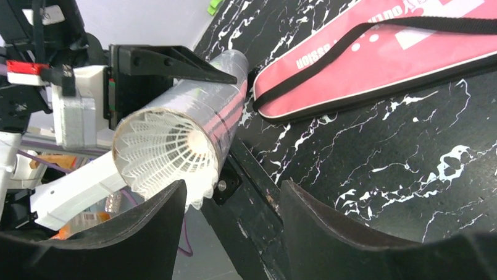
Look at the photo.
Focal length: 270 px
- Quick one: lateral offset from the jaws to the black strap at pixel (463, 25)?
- 25.3 centimetres to the right or so.
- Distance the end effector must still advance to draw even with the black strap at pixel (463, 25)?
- I'd say 21.5 centimetres.
